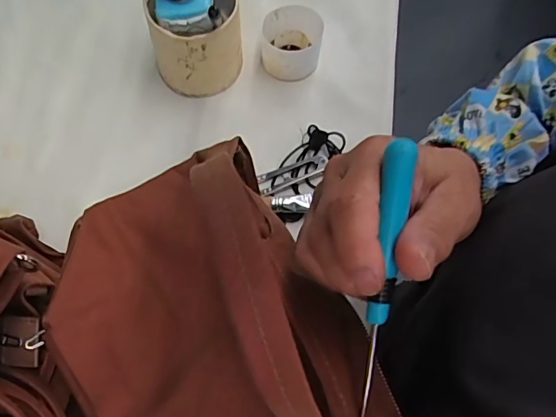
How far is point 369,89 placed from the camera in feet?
1.663

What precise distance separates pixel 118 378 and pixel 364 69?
391 mm

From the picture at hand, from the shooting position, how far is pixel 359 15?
0.515 meters

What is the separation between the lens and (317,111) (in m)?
0.473

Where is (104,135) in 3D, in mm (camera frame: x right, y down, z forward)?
(-176, -72, 453)

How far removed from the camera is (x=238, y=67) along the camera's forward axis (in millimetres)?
480

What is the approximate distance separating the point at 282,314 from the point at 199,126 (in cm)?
35.5

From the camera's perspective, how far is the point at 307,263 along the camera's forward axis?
0.744 ft

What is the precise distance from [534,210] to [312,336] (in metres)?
0.117

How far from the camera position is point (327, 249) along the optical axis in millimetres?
203

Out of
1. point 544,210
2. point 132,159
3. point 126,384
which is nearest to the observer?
point 544,210

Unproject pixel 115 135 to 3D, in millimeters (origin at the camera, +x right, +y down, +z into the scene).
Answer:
(-165, -72, 453)

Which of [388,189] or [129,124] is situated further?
[129,124]

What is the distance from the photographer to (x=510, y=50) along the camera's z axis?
171.7 centimetres

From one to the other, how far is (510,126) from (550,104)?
0.056 m

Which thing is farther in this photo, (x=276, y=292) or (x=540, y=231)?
(x=540, y=231)

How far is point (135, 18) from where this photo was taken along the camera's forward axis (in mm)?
483

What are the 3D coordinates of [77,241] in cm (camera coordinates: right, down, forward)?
(-14.1, 2.3, 30.4)

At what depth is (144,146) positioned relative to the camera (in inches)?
17.88

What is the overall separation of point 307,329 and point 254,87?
32.6 centimetres

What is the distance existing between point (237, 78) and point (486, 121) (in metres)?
0.288

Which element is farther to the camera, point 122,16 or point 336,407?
point 122,16

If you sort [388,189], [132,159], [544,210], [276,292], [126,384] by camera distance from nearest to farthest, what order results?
[276,292] < [388,189] < [544,210] < [126,384] < [132,159]
